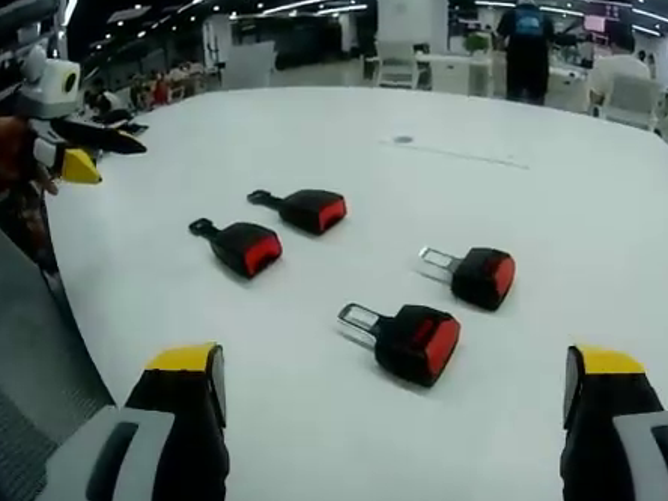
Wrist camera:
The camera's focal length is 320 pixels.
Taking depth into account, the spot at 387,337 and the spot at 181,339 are 0.18 meters apart.
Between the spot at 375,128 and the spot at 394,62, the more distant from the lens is the spot at 394,62.
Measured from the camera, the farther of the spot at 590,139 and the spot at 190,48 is the spot at 190,48.
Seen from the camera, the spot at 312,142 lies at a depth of 0.67 meters.
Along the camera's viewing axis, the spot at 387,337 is 0.21 meters out.
